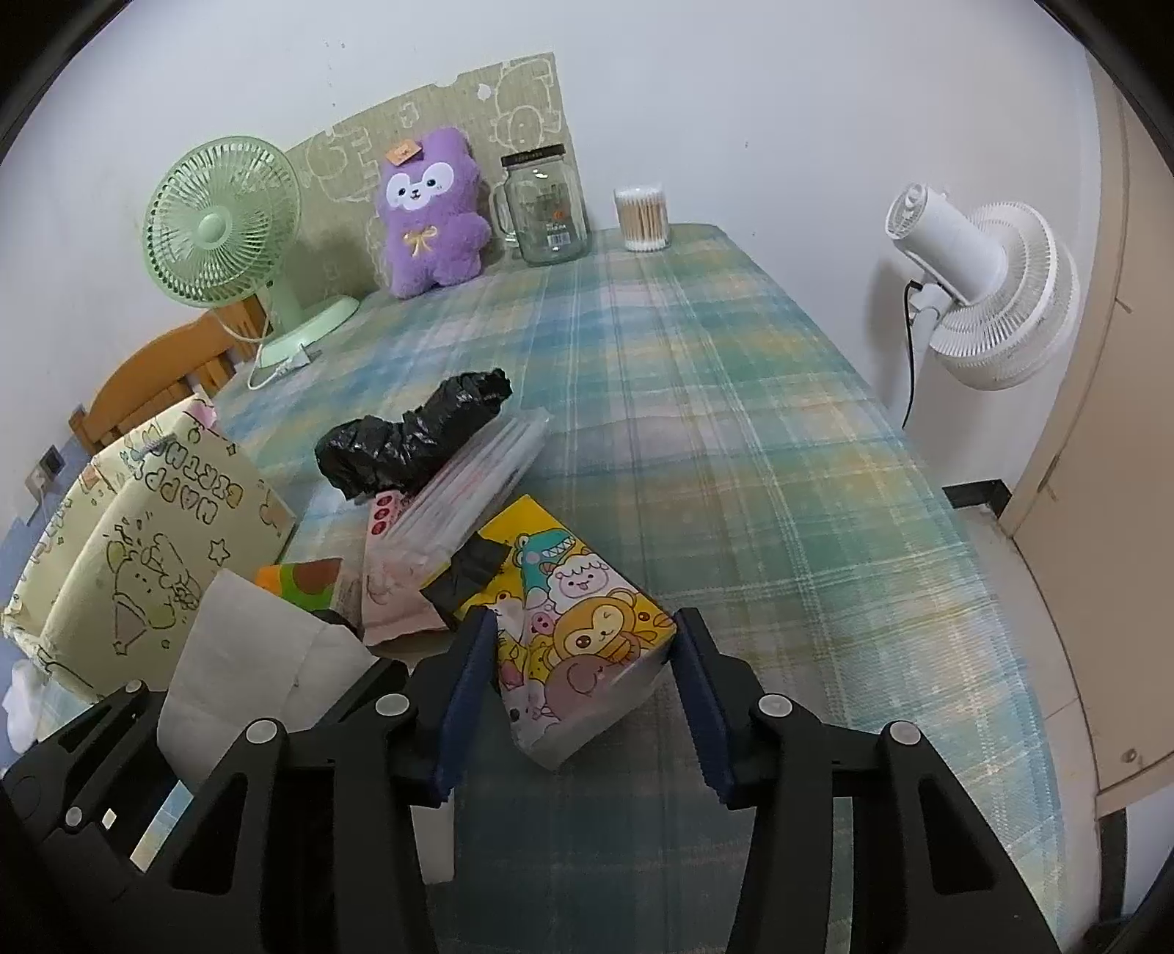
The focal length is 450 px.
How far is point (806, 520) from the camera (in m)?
0.166
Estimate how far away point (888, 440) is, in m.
0.185
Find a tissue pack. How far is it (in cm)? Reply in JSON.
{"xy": [580, 624], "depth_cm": 11.5}
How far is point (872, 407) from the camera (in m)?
0.204
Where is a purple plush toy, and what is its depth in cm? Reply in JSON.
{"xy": [434, 213], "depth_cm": 42.7}
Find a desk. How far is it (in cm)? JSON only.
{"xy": [734, 412], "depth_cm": 22.0}
